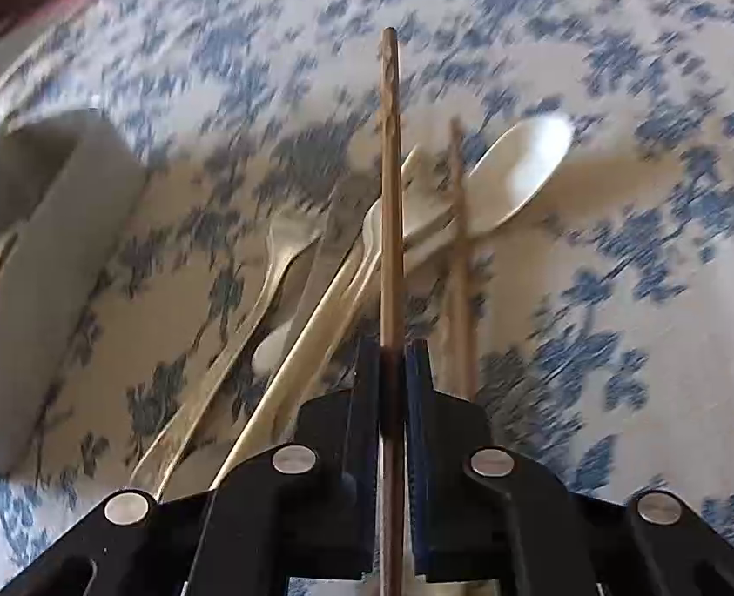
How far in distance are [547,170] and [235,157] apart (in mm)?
172

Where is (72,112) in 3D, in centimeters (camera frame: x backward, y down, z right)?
(-28.0, -10.7, -18.3)

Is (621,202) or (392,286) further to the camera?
(621,202)

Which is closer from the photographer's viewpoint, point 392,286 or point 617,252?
point 392,286

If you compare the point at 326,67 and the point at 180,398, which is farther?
the point at 326,67

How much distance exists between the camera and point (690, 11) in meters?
0.257

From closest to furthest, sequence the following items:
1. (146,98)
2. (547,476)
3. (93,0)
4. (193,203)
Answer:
(547,476), (193,203), (146,98), (93,0)

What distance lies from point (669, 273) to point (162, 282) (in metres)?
0.220

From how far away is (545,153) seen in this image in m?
0.201

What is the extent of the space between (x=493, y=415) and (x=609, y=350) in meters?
0.045

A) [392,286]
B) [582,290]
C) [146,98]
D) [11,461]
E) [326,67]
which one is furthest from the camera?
[146,98]

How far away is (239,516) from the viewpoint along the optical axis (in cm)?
7.1

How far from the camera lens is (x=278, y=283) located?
0.709 feet

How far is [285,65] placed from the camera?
1.090ft

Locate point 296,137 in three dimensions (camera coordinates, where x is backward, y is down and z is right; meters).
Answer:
(-0.280, -0.086, -0.039)

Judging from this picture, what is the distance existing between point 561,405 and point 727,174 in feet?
0.418

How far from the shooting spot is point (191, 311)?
0.752 ft

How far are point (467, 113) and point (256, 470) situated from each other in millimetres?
220

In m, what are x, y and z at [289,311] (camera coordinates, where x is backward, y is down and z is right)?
(-0.214, 0.006, -0.031)

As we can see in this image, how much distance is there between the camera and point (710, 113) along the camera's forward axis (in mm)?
208

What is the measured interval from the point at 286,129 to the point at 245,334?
0.133 m

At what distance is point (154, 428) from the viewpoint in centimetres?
19.9

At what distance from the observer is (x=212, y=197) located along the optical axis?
27.1 cm
